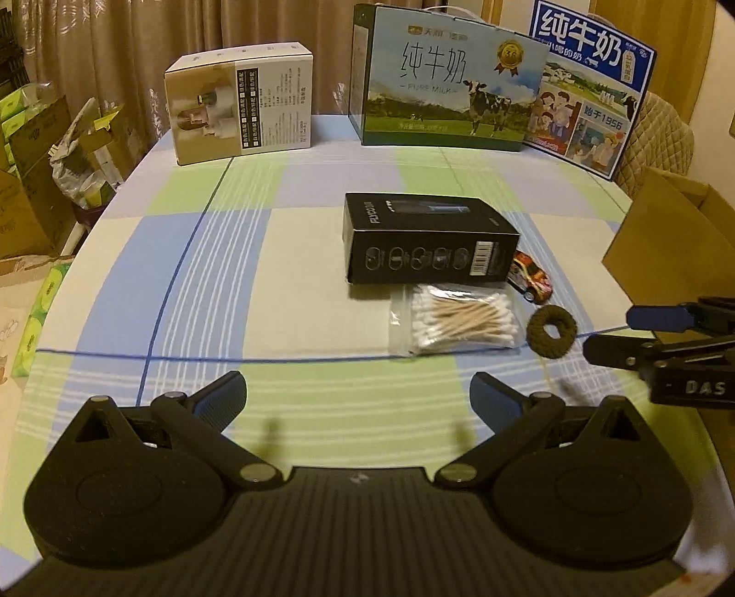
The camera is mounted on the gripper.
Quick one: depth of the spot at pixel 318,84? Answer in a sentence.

The distance from the camera to the spot at pixel 318,84 comes out to 117.1 cm.

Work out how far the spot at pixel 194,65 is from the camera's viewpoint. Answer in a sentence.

The distance from the camera to the spot at pixel 194,65 comes out to 30.3 cm.

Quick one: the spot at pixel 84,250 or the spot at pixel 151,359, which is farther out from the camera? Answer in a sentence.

Checking the spot at pixel 151,359 against the spot at pixel 84,250, the farther from the camera turns out to be the spot at pixel 84,250.

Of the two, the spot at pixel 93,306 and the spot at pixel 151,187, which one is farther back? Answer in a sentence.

Comparing the spot at pixel 151,187 and the spot at pixel 93,306, the more distant object is the spot at pixel 151,187.

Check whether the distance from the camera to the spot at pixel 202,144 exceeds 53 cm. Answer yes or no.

No

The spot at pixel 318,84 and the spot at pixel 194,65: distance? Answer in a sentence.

The spot at pixel 318,84 and the spot at pixel 194,65 are 103.1 cm apart.

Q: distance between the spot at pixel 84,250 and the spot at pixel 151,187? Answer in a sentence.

The segment joining the spot at pixel 84,250 and the spot at pixel 151,187 has a length of 12.0 cm.

